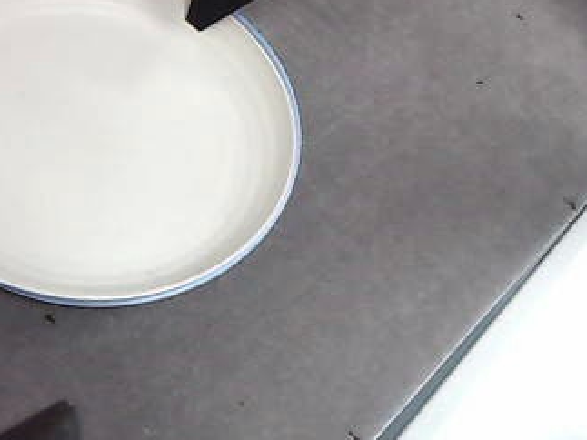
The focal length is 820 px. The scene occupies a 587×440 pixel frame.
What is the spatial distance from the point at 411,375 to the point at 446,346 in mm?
29

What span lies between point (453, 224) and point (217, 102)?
158mm

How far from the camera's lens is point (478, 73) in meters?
0.564

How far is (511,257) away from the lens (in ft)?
1.618

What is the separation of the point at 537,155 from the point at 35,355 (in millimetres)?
331

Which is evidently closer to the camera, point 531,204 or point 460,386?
point 460,386

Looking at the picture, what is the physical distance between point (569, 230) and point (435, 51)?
0.504 feet

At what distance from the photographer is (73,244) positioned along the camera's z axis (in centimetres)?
42.9

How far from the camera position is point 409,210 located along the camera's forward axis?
49.3cm

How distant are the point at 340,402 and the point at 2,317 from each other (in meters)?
0.167

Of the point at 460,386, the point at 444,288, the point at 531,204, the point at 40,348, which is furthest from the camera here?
the point at 531,204

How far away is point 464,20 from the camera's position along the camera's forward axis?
0.587m

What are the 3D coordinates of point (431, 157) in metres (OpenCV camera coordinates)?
(0.087, -0.040, 0.517)

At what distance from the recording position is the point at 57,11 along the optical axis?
1.626 feet

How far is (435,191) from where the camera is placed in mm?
504

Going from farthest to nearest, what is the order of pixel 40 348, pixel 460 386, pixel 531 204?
pixel 531 204 > pixel 460 386 > pixel 40 348

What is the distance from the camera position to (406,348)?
44.6 centimetres

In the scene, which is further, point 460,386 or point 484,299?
point 484,299

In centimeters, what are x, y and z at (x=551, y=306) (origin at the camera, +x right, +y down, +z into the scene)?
(15.4, 5.2, 48.0)

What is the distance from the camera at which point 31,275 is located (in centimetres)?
41.6

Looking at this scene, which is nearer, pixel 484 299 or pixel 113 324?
pixel 113 324

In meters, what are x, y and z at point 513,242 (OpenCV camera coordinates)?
(0.136, 0.014, 0.499)

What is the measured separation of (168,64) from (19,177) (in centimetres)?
10.9
